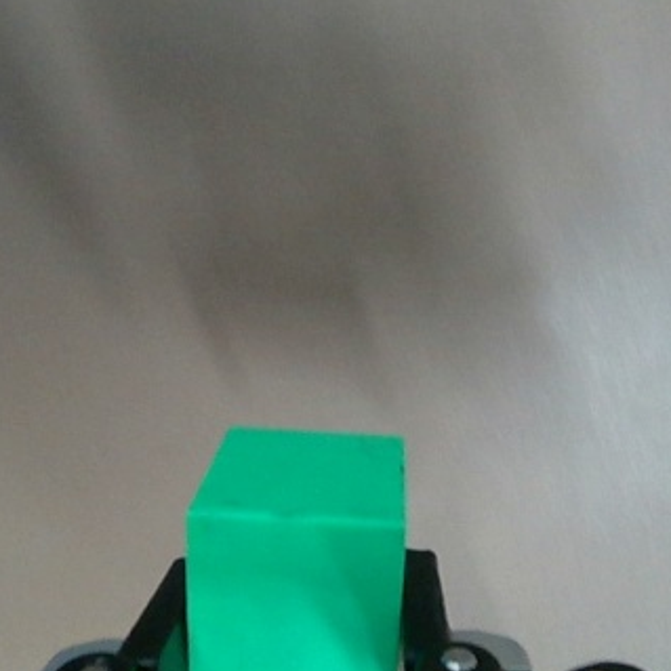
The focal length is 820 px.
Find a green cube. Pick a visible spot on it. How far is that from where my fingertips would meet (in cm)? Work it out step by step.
Where the fingertips would meet: pixel (300, 596), depth ≈ 16.4 cm
Green cube: pixel (295, 526), depth ≈ 12.6 cm
Ahead = object depth - fingertip depth = 12.6 - 16.4 = -3.8 cm
Right of the fingertips ≈ 0.2 cm
Down from the fingertips ≈ -2.5 cm
Distance = sqrt(ahead^2 + right^2 + down^2) = sqrt((-3.8)^2 + 0.2^2 + (-2.5)^2) = 4.6 cm
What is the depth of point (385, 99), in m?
0.227
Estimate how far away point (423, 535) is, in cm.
24.6
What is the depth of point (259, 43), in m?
0.230
